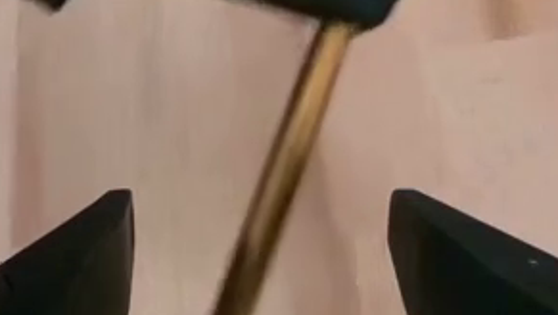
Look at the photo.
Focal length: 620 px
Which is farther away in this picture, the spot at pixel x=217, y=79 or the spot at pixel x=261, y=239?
The spot at pixel x=217, y=79
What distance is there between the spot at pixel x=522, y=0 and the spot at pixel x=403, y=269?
18.1 cm
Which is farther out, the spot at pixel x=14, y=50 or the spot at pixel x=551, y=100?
The spot at pixel x=14, y=50
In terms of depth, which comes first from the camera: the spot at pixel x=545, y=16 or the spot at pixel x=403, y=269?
The spot at pixel x=403, y=269
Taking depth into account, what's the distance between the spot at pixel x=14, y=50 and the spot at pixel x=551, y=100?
23.6 cm
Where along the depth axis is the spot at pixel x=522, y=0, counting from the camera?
25.0 cm
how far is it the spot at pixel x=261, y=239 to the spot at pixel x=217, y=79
16.5 cm
